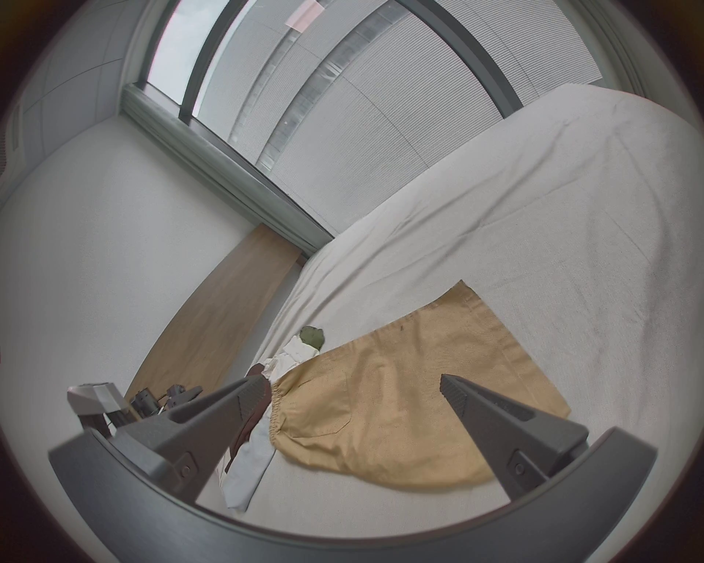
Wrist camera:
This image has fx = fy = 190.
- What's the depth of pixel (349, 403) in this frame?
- approximately 11.6 in
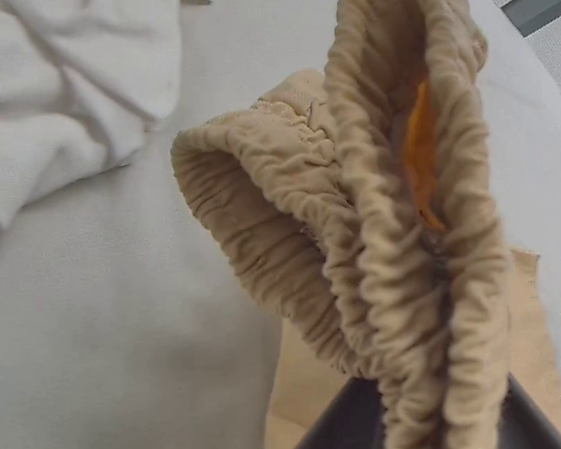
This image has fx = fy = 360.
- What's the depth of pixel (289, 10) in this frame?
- approximately 10.7 in
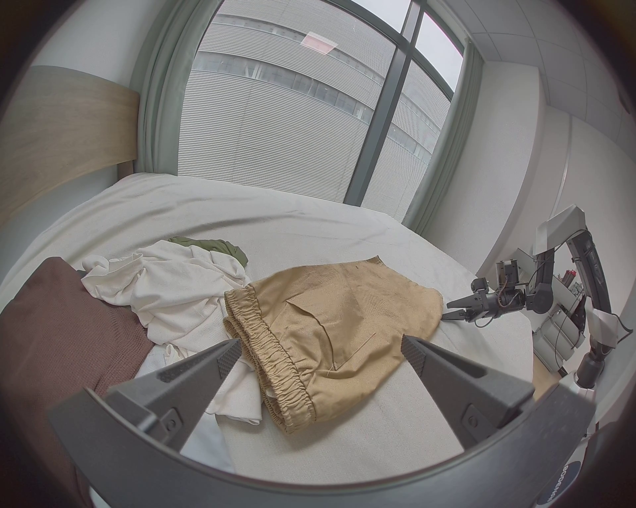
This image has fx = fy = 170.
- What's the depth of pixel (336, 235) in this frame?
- approximately 23.8 in
